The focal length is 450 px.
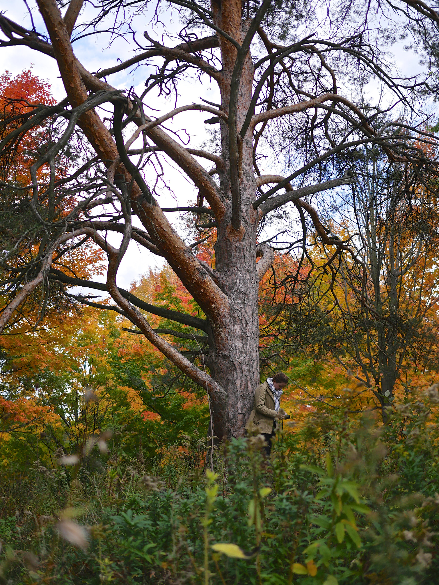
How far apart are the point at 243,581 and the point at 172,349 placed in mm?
3927

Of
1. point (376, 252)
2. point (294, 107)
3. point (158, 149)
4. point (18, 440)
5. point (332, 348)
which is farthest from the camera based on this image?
point (18, 440)

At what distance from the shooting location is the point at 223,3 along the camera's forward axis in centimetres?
694

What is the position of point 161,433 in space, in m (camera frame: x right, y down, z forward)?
(-1.59, 3.88, 12.43)

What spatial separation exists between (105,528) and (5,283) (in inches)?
175

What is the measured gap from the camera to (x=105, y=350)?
15.2m

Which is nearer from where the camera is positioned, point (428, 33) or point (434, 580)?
point (434, 580)

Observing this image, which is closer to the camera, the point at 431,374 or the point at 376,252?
the point at 431,374

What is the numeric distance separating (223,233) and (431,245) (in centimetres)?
358

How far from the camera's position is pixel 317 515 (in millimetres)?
1834

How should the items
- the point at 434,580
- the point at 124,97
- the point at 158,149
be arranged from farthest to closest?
the point at 158,149 > the point at 124,97 > the point at 434,580

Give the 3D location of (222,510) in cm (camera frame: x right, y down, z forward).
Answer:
(1, 86, 178)

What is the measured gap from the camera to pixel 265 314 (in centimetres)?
1141

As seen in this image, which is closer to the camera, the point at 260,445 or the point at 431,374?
the point at 260,445

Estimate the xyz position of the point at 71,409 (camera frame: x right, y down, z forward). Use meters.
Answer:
(-2.46, 1.95, 7.52)

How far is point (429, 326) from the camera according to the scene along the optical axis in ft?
33.0

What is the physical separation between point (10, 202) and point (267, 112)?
413 cm

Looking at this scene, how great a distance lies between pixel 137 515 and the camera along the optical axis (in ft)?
7.43

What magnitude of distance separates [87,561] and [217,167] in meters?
6.01

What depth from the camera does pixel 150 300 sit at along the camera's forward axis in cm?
3431

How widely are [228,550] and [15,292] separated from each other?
5811mm

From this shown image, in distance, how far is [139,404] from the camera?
1255 cm

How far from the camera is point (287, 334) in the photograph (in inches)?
332
